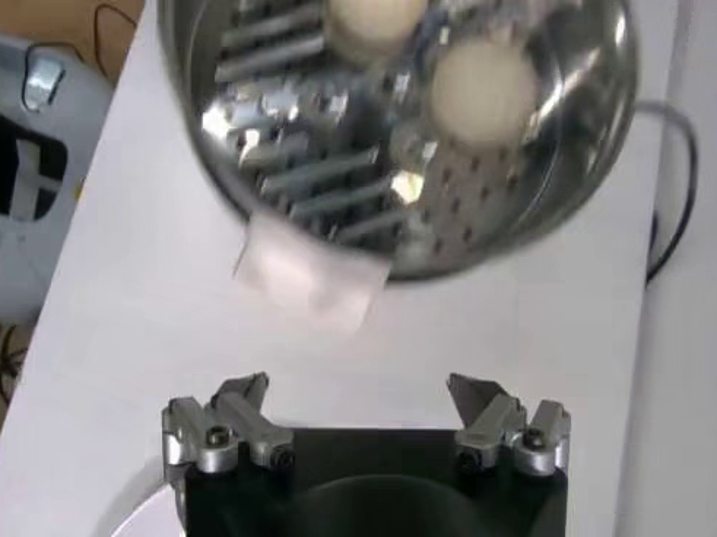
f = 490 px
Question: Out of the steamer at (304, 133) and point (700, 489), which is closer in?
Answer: steamer at (304, 133)

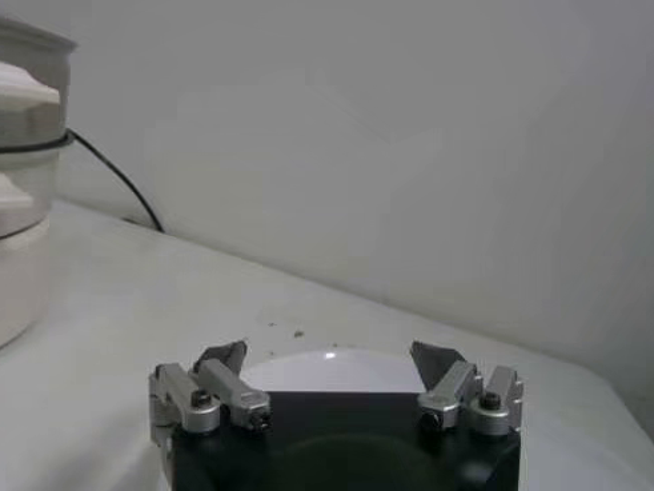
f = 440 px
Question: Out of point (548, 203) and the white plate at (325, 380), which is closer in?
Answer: white plate at (325, 380)

